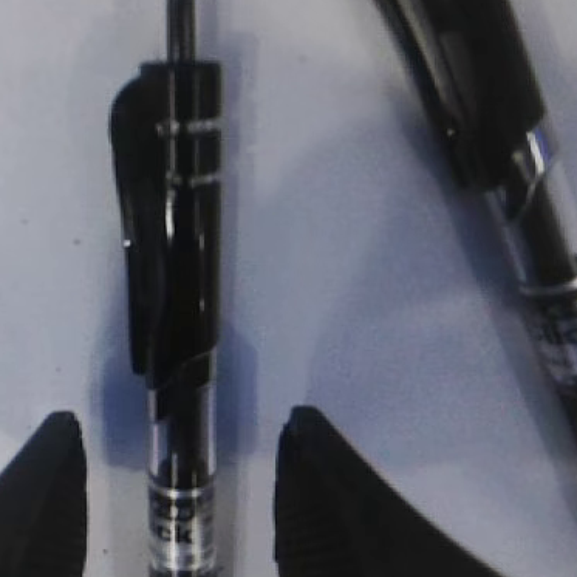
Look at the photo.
### Distance from the end of the fingers to the black pen at column 178, row 302, please. (in mm) Return JSON.
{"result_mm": 23}

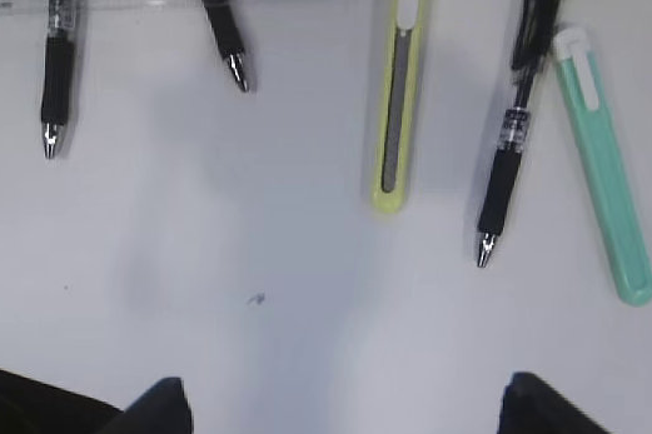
### Distance from the end of the fingers to the knife at column 397, row 100, please. (in mm) Return JSON.
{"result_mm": 186}

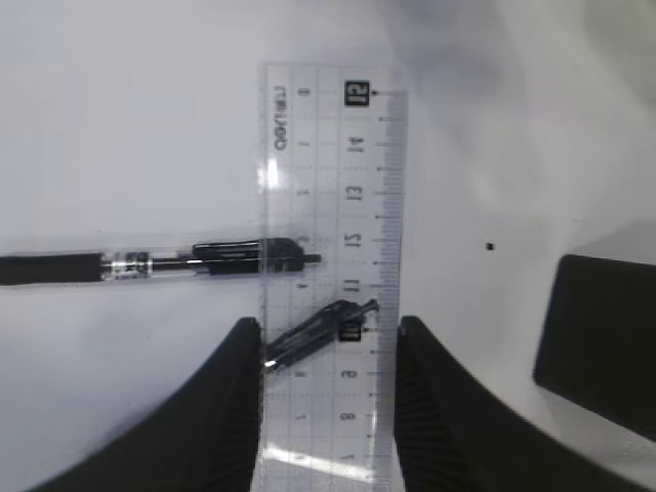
### Distance from the end of the fingers to the black pen holder at column 599, row 339, please. (in mm) Return JSON.
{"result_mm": 181}

